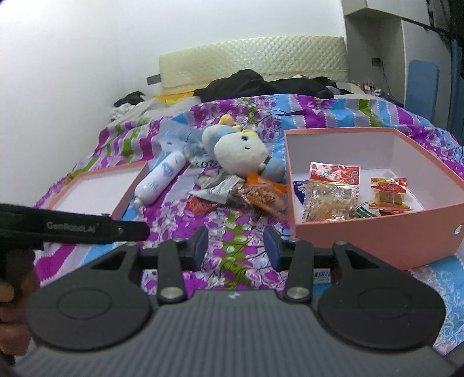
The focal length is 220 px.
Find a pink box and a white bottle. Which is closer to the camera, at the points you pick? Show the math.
Pink box: pixel (405, 230), depth ≈ 19.4 cm
White bottle: pixel (147, 191), depth ≈ 49.0 cm
Compare the depths: 19.4 < 49.0
Closer to the camera: pink box
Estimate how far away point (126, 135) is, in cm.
90.0
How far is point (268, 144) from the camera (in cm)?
70.3
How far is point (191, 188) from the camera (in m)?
0.55
